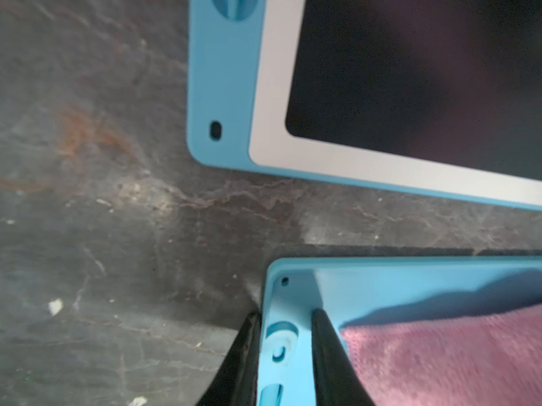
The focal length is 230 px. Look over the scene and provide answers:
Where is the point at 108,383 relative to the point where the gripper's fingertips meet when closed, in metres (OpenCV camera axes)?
(-0.073, 0.022, 0.003)

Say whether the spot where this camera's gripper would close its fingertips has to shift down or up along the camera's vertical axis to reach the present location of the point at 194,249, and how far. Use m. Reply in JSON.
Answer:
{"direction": "up", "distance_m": 0.034}

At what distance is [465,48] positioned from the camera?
0.059 m

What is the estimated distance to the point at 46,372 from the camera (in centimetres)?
9.3

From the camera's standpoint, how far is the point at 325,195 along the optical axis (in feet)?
0.248

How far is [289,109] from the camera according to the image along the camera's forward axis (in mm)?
61

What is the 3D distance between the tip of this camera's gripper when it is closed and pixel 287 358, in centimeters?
1.7

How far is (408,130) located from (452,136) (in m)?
0.016

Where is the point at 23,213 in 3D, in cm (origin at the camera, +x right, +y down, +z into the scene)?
(-6.8, 0.3, 6.7)

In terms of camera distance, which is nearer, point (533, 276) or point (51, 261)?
point (51, 261)

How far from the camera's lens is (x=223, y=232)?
0.252ft

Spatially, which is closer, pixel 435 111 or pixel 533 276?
pixel 435 111

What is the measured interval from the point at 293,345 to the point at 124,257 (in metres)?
0.074

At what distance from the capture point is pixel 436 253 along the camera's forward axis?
0.094m

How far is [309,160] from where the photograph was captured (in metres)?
0.067

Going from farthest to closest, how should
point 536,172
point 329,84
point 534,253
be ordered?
point 534,253
point 536,172
point 329,84

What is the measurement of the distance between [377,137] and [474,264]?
7.8 centimetres

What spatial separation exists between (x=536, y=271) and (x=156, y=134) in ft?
0.573

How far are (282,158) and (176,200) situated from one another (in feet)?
0.110

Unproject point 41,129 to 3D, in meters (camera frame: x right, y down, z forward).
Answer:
(-0.056, -0.017, 0.059)

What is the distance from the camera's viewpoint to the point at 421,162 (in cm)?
7.2

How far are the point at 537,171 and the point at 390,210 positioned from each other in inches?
2.29

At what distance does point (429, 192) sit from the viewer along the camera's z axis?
0.078m

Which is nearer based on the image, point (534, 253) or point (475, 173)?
point (475, 173)

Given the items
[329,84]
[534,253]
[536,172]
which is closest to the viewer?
[329,84]

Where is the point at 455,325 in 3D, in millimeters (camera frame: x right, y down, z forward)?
(87, 54, 104)

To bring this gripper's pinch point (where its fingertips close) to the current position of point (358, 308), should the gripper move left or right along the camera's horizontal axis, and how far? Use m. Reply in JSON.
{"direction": "right", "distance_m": 0.033}
